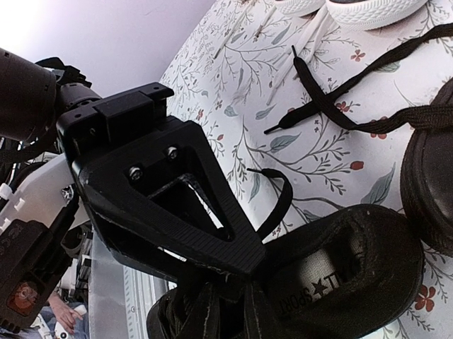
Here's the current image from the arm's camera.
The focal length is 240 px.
best vertical move in the frame to get away from the shoe at (354, 14): down
Looking at the gripper, you'd find the shoe at (354, 14) off to the right in this shot.
The correct sideways move for the gripper to avoid the flowered table cover at (337, 169) is to the left.
Gripper direction (vertical, image) to get away from the flowered table cover at (337, 169): down.
